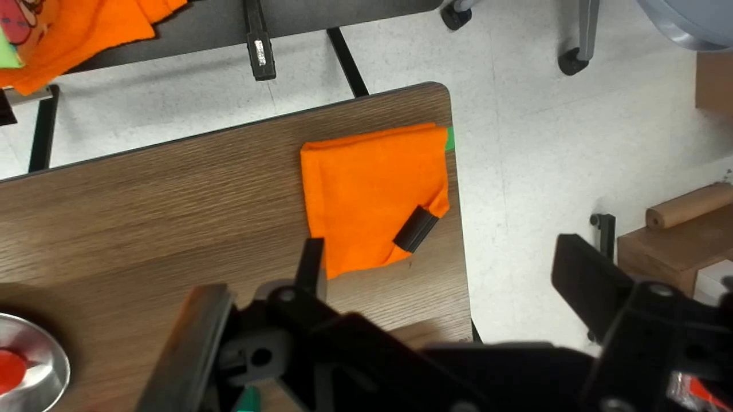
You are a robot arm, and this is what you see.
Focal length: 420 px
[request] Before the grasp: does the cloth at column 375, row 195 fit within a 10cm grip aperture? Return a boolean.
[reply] false
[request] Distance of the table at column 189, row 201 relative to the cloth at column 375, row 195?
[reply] 18.5cm
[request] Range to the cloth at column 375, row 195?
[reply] 44.5cm
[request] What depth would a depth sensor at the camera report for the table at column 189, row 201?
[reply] 40.8cm
